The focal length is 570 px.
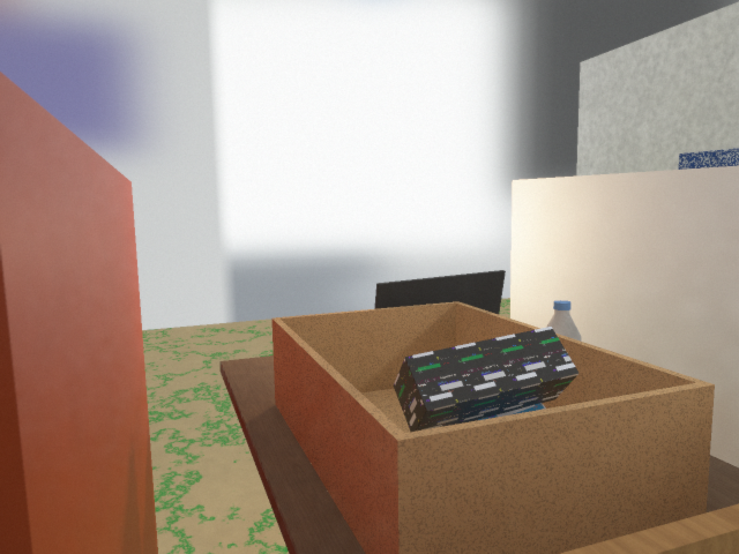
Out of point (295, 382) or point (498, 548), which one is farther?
point (295, 382)

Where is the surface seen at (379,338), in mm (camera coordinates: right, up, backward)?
(20, -124, -1150)

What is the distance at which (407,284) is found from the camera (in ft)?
3.902

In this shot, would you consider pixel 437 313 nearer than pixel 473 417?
No

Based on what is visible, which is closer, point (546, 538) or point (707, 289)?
point (546, 538)

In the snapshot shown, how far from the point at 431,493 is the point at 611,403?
222 millimetres

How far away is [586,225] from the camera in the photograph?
4.524ft

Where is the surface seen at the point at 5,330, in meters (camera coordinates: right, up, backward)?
(-0.124, -0.018, -0.195)

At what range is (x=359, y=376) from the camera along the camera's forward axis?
114.5 centimetres

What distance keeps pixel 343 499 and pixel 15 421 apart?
0.557m

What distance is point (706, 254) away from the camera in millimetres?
1081

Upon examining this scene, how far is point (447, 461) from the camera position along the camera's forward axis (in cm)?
54.5

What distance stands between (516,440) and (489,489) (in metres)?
0.056

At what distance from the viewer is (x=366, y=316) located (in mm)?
1134

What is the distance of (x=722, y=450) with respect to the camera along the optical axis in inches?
42.31

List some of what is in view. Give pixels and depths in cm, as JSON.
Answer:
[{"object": "box", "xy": [483, 379], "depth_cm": 64.4}]

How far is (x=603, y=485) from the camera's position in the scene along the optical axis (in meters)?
0.619

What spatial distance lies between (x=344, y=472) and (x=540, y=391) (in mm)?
255
